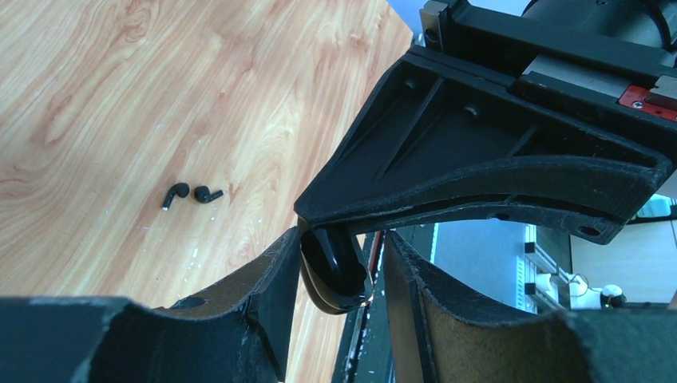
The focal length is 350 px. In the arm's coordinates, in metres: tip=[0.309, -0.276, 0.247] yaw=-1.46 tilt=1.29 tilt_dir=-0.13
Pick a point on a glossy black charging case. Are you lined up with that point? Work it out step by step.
Glossy black charging case: pixel (335, 272)
Going straight down, the gripper lands at: (180, 270)
Gap right in the picture ≈ -0.001 m
Gap up in the picture ≈ -0.015 m
Picture right, in the arm's axes = (cos(yaw), sin(yaw)) = (cos(-1.46), sin(-1.46)) = (0.111, -0.994)
Picture up, in the arm's axes = (-sin(yaw), cos(yaw)) = (0.994, 0.111)
Move = gap right × picture right + gap up × picture up = -0.001 × (0.111, -0.994) + (-0.015) × (0.994, 0.111) = (-0.015, -0.001) m
Target = tip + move = (0.309, -0.276) + (-0.015, -0.001) = (0.294, -0.277) m
Distance to move = √((-0.015)² + (-0.001)²) = 0.015 m
Lined up (within 0.02 m)? 0.015 < 0.02, so yes
